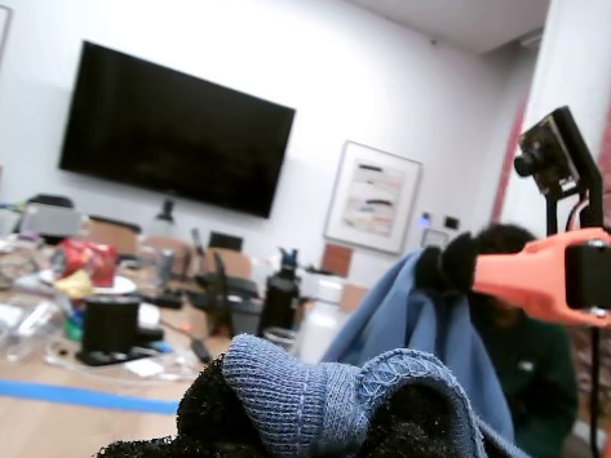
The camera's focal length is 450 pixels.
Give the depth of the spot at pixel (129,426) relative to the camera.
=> 63 cm
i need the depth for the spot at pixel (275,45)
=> 314 cm
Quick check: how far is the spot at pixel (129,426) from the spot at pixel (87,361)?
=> 21 cm
